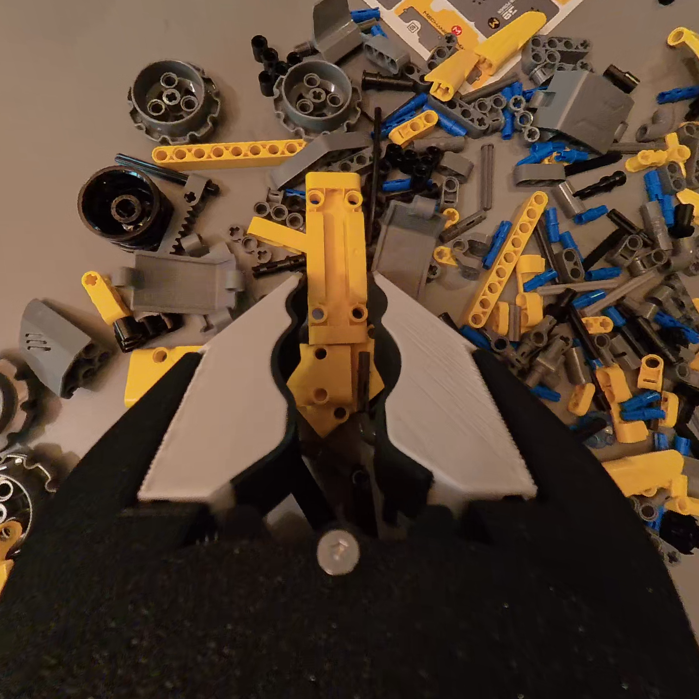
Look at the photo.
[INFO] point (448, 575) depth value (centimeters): 5.3
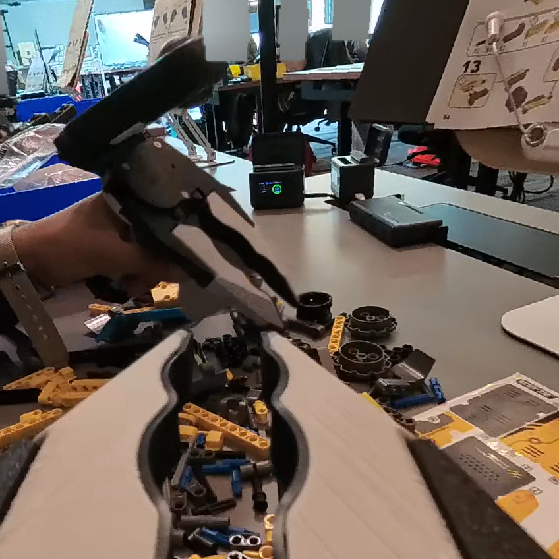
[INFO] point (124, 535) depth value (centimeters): 6.9
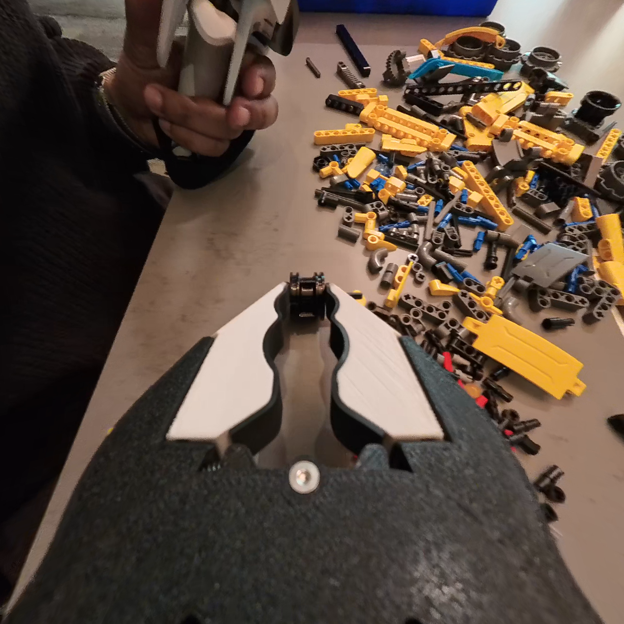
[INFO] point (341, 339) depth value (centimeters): 10.2
